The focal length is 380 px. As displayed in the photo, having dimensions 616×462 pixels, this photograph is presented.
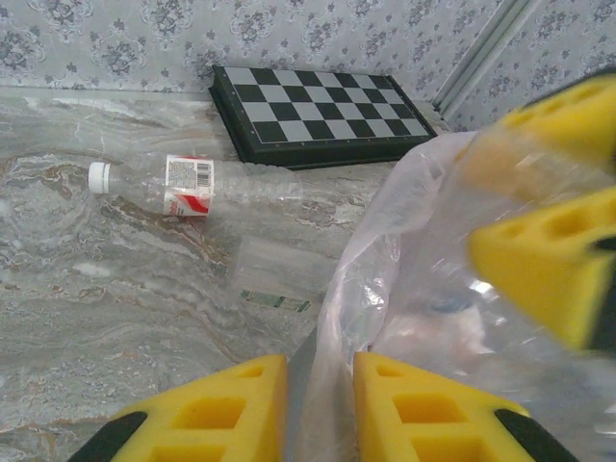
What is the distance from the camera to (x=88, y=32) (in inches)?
18.06

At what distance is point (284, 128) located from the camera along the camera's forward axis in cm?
52.6

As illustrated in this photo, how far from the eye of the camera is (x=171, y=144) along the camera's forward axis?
491 millimetres

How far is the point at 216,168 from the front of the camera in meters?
0.41

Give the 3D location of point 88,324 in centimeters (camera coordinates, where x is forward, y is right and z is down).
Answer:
(33.7, -20.2, 8.4)

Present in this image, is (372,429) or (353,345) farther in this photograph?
(353,345)

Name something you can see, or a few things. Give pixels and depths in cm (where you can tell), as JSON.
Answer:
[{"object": "bag", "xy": [403, 249]}, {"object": "loose bottle", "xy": [192, 182], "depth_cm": 39.2}, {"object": "board", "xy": [319, 101], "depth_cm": 59.4}]

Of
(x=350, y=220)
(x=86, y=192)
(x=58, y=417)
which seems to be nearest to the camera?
(x=58, y=417)

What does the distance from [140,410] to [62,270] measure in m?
0.36

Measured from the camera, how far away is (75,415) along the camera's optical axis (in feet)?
0.97

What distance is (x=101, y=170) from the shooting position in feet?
1.24

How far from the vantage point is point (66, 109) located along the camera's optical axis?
46.1cm

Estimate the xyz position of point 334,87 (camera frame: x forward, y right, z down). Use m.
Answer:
(0.635, 0.037, -0.244)

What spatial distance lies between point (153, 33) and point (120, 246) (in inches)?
11.61

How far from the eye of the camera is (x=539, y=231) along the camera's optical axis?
0.10 m

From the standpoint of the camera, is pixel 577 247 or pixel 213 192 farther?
pixel 213 192

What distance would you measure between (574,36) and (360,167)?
436 mm
